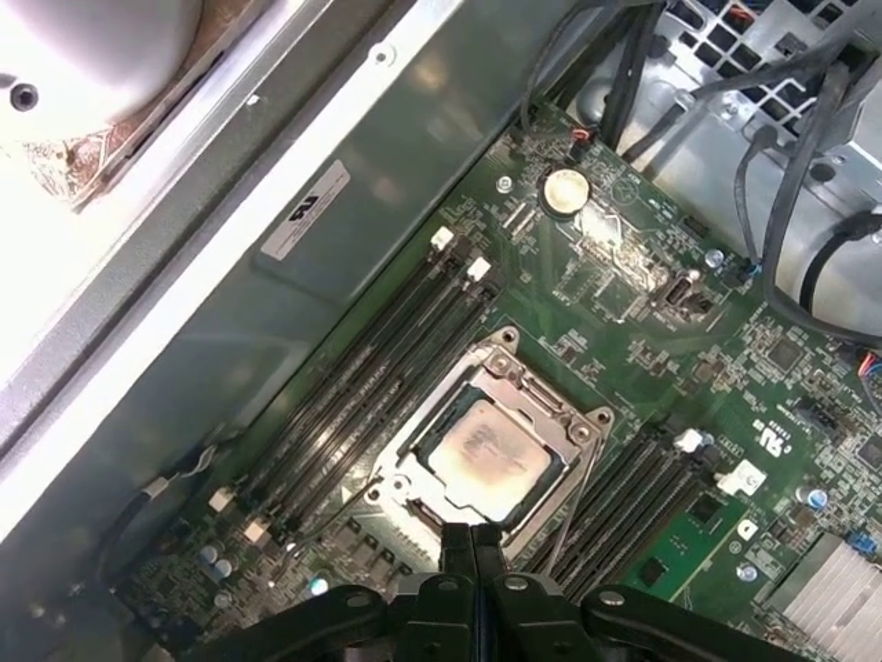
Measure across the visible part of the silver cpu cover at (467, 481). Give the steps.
Real size ≈ 9.2 cm
Edges: (415, 542), (550, 386)
Size in pixels = sqrt((550 - 415)^2 + (542 - 386)^2) = 206 px
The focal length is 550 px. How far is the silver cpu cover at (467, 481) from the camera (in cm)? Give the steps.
Distance from the camera = focal length * real size / size in pixels = 550 * 9.2 / 206 = 24.6 cm
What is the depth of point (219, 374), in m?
0.178
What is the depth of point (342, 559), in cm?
24.6
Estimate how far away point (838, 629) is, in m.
0.231
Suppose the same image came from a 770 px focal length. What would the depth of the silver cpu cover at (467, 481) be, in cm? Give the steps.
Distance from the camera = focal length * real size / size in pixels = 770 * 9.2 / 206 = 34.4 cm
